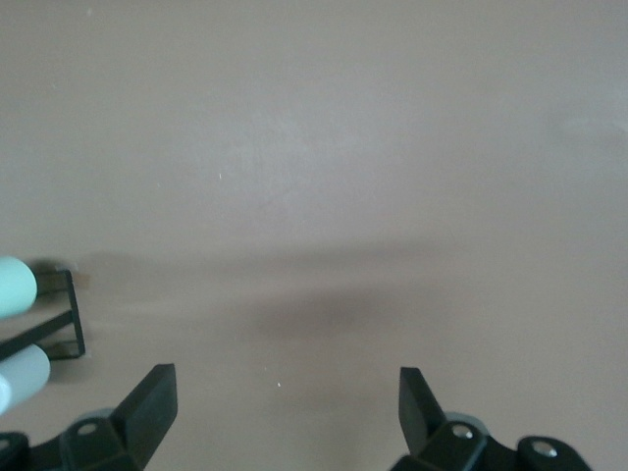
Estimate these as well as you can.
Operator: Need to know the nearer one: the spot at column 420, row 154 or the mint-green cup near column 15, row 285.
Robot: the mint-green cup near column 15, row 285
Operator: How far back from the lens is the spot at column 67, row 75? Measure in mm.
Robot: 516 millimetres
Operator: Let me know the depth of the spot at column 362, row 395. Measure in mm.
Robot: 592 millimetres
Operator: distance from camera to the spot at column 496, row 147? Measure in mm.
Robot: 556 millimetres
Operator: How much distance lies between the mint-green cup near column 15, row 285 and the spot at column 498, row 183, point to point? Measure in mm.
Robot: 659 millimetres
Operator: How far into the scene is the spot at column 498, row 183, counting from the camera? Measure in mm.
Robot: 563 millimetres
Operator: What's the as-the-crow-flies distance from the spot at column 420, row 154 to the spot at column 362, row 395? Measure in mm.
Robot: 380 millimetres
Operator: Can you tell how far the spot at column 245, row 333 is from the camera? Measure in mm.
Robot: 571 millimetres
